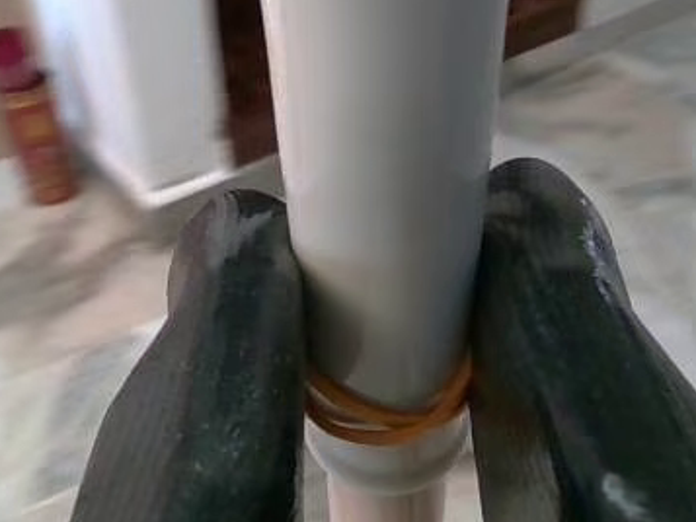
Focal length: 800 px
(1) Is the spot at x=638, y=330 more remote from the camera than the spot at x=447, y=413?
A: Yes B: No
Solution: B
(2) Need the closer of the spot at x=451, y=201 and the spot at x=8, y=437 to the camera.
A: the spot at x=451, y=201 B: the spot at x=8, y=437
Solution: A
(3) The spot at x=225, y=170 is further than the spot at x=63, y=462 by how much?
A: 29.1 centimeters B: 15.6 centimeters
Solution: A
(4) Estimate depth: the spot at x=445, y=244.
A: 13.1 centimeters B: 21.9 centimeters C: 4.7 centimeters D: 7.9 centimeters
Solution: D
